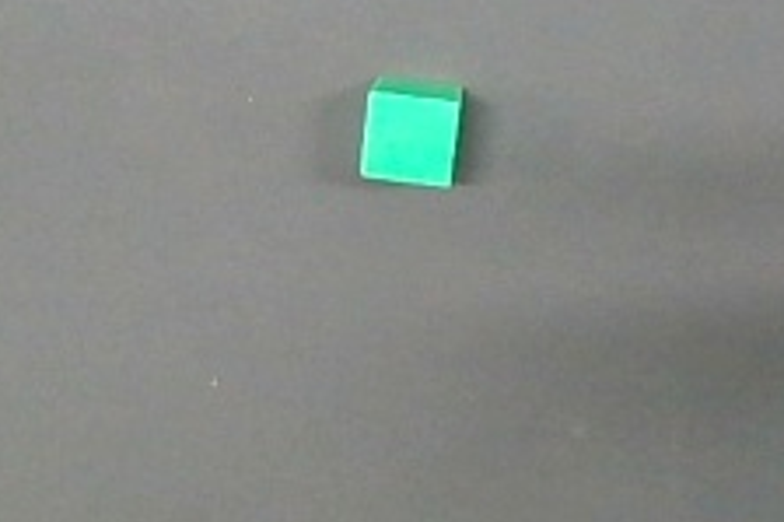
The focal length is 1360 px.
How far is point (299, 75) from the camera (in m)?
0.566
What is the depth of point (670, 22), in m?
0.563
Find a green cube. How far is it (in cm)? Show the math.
Location: (414, 117)
Endpoints: (404, 184), (419, 77)
Size in the image = √((419 − 404)² + (184 − 77)²) = 108 px
Real size ≈ 4.7 cm
Distance = focal length × real size ÷ size in the image = 1360 × 4.7 ÷ 108 = 59.2 cm
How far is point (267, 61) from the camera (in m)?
0.566
